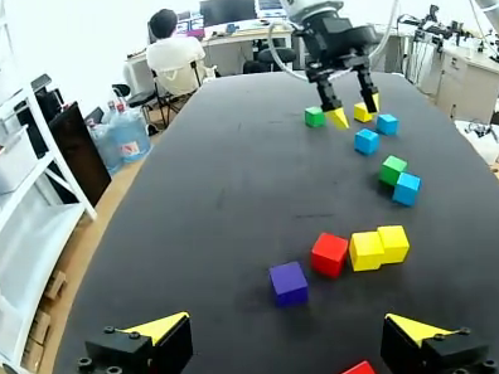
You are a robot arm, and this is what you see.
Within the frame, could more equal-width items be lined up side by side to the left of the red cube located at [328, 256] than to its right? Yes.
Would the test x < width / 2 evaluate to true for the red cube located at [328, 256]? No.
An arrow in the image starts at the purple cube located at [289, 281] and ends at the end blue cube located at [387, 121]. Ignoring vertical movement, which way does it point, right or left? Right.
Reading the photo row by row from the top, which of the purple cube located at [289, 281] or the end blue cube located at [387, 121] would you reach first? The end blue cube.
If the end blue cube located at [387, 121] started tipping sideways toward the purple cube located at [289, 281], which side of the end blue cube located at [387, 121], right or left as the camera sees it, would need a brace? Left.
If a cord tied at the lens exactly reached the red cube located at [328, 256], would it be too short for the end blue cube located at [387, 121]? Yes.
